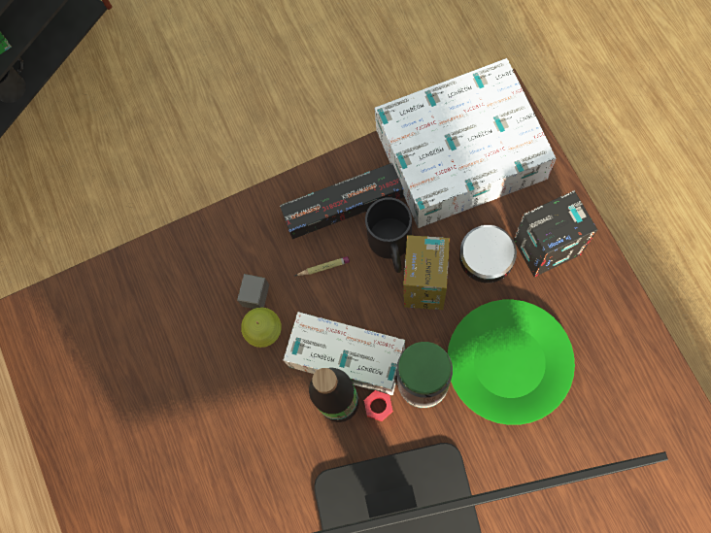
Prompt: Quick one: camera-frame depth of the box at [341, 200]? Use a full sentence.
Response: The box at [341, 200] lies at roughly 1.32 m from the camera.

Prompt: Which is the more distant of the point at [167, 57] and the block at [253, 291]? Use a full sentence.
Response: Ranking the point at [167, 57] and the block at [253, 291] by depth, the farther comes out as the point at [167, 57].

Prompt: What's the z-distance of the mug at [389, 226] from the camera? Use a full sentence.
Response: The estimated depth of the mug at [389, 226] from the camera is 1.34 m.

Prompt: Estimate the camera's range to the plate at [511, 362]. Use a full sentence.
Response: In this image, the depth of the plate at [511, 362] is roughly 1.27 m.

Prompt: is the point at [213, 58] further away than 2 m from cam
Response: Yep.

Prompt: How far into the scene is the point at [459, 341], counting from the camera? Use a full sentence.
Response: The picture puts the point at [459, 341] at a depth of 1.27 m.

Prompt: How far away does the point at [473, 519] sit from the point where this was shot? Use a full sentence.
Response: Relative to the camera, the point at [473, 519] sits at a depth of 1.20 m.

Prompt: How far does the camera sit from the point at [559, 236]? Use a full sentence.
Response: Relative to the camera, the point at [559, 236] sits at a depth of 1.19 m.

